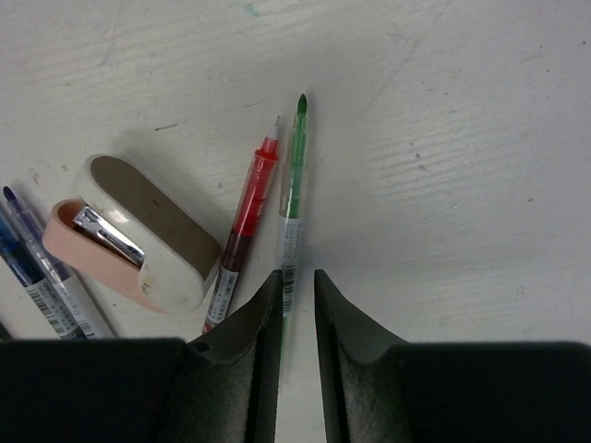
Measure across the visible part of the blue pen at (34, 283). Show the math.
Actual span ≈ 1.0 cm
Edge pixels: (25, 290), (44, 276)
Apparent span = sqrt((44 - 25)^2 + (290 - 276)^2) = 24 px
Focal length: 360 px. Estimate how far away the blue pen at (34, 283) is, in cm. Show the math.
Distance from the camera = focal length * actual span / apparent span = 360 * 1.0 / 24 = 15.0 cm
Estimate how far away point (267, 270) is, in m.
0.16
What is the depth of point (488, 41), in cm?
11.9
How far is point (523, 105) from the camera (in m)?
0.13
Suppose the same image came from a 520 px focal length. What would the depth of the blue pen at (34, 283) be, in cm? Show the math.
Distance from the camera = focal length * actual span / apparent span = 520 * 1.0 / 24 = 21.7 cm
